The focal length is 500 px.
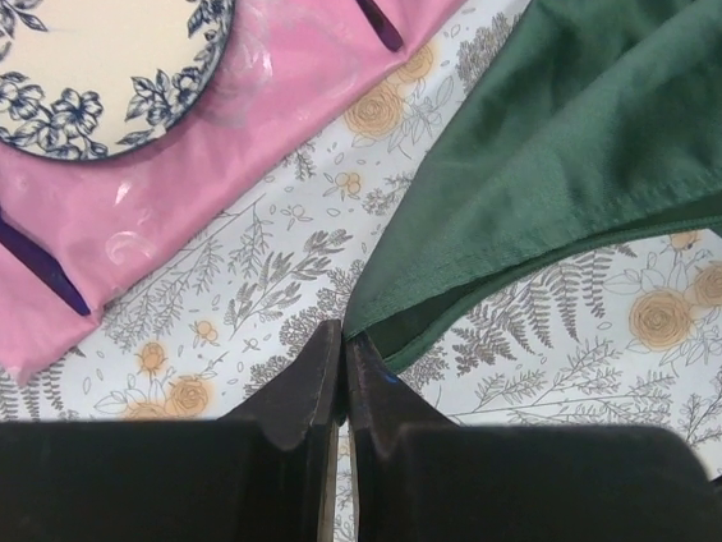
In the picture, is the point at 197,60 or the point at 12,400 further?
the point at 12,400

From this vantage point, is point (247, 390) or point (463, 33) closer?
point (463, 33)

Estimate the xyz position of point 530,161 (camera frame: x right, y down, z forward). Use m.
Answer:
(0.079, -0.051, 0.236)

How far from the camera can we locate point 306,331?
34.8cm

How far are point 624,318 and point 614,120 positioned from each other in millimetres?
154

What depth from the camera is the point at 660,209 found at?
0.24m

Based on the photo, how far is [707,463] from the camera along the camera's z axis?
1.114ft

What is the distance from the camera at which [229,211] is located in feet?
1.13

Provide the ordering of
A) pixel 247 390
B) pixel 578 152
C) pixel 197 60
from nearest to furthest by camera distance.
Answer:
pixel 578 152 < pixel 197 60 < pixel 247 390

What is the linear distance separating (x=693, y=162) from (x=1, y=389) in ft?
1.52

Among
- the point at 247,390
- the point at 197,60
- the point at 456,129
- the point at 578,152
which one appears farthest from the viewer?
the point at 247,390

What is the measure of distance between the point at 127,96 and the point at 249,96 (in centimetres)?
8.4

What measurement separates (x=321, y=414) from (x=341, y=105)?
11.04 inches

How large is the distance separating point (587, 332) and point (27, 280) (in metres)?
0.39

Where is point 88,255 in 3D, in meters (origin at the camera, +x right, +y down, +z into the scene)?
(-0.185, -0.011, 0.334)

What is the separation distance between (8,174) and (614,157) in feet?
1.25

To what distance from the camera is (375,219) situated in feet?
1.12

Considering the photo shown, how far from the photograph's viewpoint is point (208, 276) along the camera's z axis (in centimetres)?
34.9

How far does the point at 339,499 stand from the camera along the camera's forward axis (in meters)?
0.10

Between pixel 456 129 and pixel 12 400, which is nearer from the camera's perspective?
pixel 456 129

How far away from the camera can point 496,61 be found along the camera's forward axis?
31.6 cm

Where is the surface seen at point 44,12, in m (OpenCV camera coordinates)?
(-0.216, -0.177, 0.334)

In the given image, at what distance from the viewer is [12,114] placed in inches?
13.09
